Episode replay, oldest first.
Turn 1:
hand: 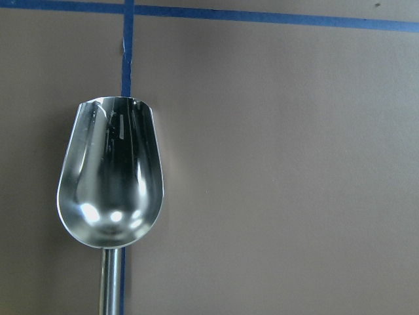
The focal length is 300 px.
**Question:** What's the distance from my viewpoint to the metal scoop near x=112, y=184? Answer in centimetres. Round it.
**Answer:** around 30cm

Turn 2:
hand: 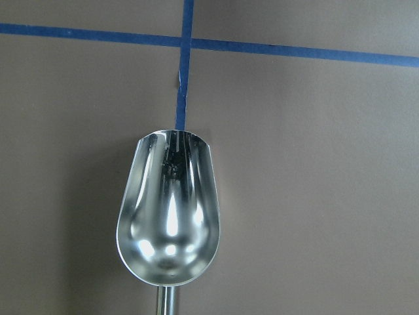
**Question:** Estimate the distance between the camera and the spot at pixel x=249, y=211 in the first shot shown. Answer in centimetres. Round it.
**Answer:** around 33cm

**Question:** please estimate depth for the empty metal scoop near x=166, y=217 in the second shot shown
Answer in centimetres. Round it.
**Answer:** around 30cm

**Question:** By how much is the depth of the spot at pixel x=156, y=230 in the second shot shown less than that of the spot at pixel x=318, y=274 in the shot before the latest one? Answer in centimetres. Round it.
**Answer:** 5cm

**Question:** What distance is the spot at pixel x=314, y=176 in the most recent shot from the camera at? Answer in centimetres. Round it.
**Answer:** around 33cm

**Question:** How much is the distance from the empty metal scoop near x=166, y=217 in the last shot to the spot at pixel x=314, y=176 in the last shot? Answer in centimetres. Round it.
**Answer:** around 16cm

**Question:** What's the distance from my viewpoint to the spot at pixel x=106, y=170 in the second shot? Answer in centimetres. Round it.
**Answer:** around 32cm

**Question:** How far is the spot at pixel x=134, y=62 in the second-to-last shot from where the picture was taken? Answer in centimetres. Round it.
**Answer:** around 32cm

